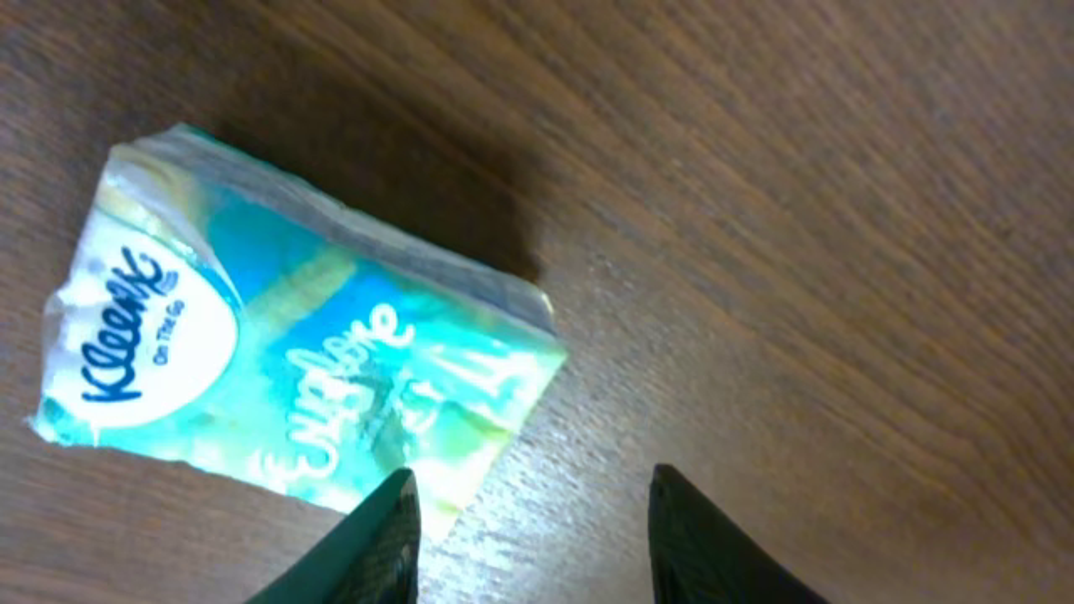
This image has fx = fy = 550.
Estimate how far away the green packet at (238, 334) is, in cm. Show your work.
Real span ≈ 7.3 cm
Opposite edges: (72, 264), (504, 446)
Span in the image = sqrt((504 - 72)^2 + (446 - 264)^2) = 469 px
Distance from the camera = focal length * real span / span in the image = 550 * 7.3 / 469 = 8.6 cm
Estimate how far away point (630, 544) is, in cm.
15.6
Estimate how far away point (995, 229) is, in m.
0.133
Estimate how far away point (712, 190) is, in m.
0.117
